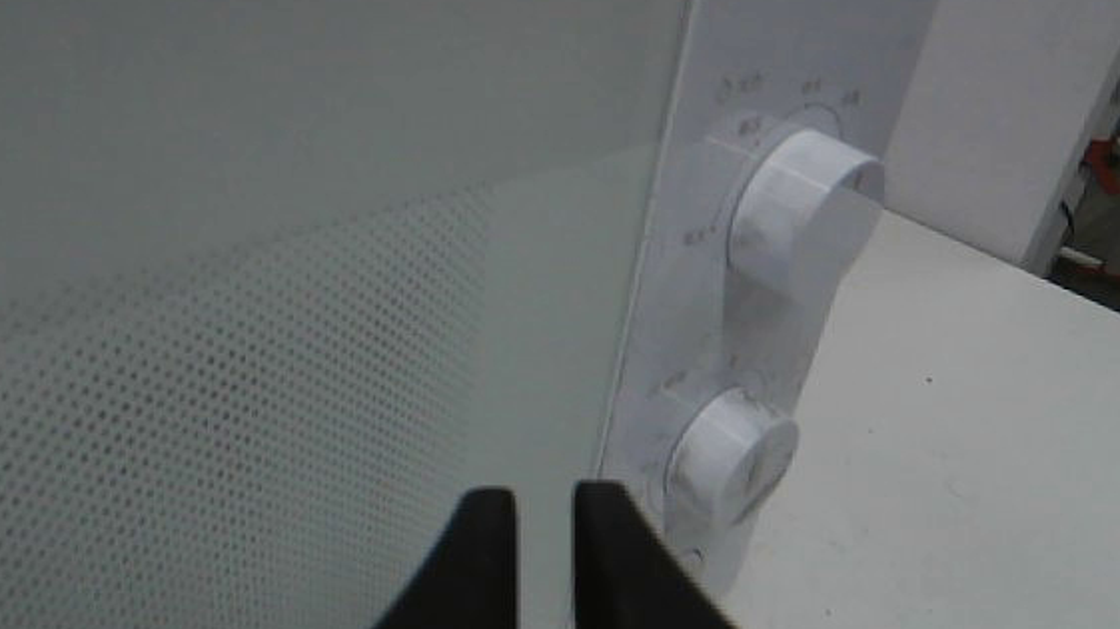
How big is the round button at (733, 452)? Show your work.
Physical span ≈ 3.2 cm
Endpoints: (695, 511), (764, 406)
Span in pixels = √((764 - 695)² + (511 - 406)²) = 126 px
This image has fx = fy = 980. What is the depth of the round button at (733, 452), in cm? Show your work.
Depth = focal length · physical span / span in pixels = 980 · 3.2 / 126 = 24.9 cm
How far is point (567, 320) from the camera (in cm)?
19.4
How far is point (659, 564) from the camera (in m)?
0.097
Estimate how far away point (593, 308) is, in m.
0.199
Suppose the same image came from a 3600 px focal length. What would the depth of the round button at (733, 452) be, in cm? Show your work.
Depth = focal length · physical span / span in pixels = 3600 · 3.2 / 126 = 91.4 cm
